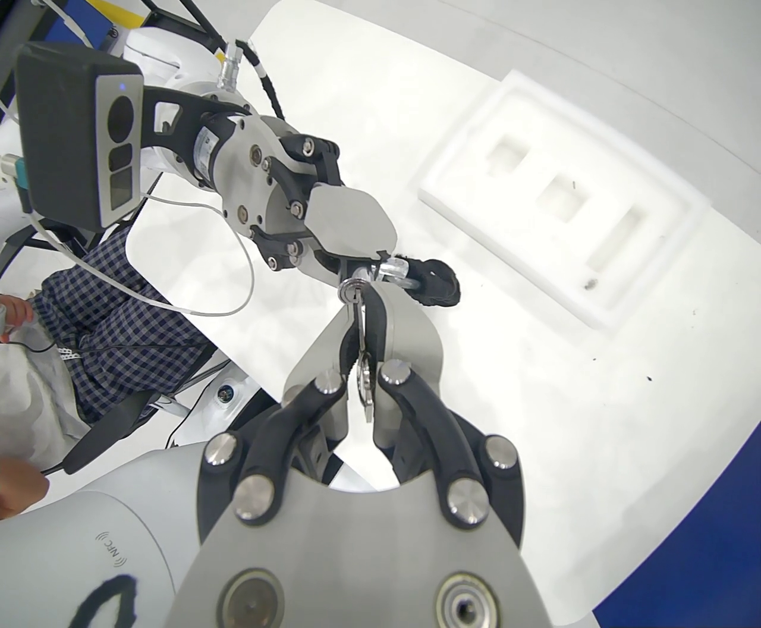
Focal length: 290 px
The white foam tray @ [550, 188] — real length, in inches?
12.6 in
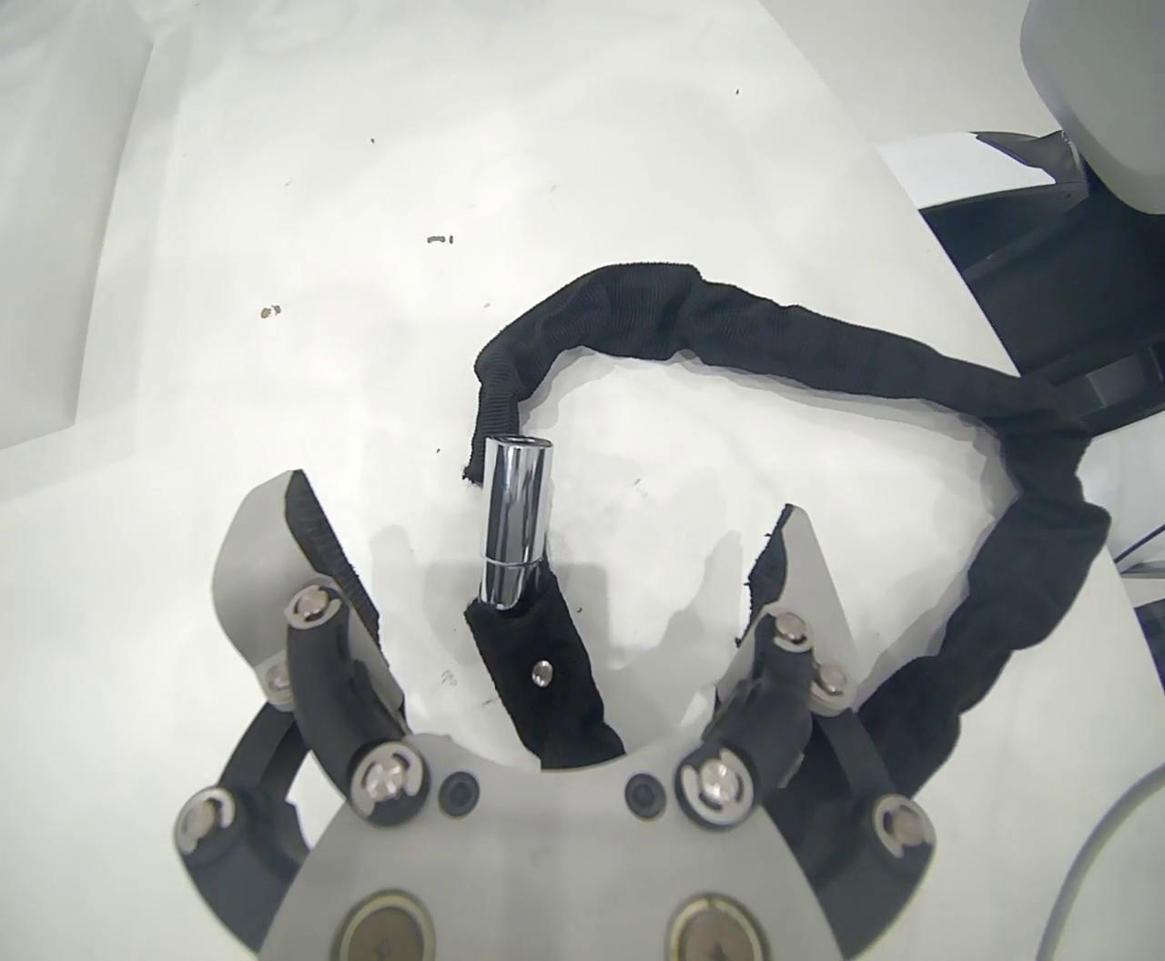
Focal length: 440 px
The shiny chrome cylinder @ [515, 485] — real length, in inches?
1.9 in
